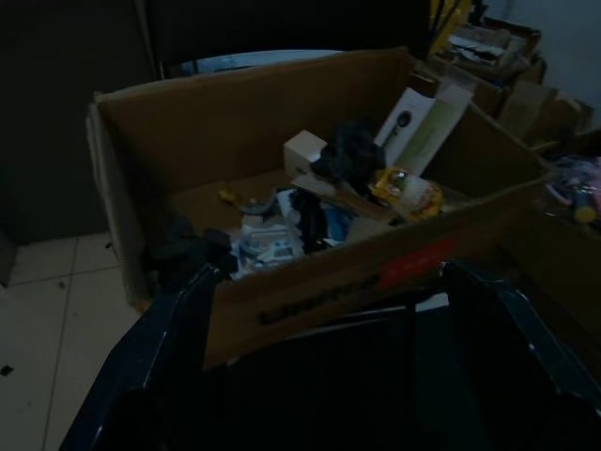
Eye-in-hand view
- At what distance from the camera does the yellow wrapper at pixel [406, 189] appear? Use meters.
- 0.479 m
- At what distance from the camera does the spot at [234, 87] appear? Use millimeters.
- 513 mm
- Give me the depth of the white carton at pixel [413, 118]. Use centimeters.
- 54.1 cm
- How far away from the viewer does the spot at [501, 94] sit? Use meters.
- 1.087 m
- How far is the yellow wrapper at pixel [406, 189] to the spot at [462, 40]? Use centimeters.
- 89.1 cm
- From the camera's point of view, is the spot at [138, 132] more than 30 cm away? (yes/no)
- yes
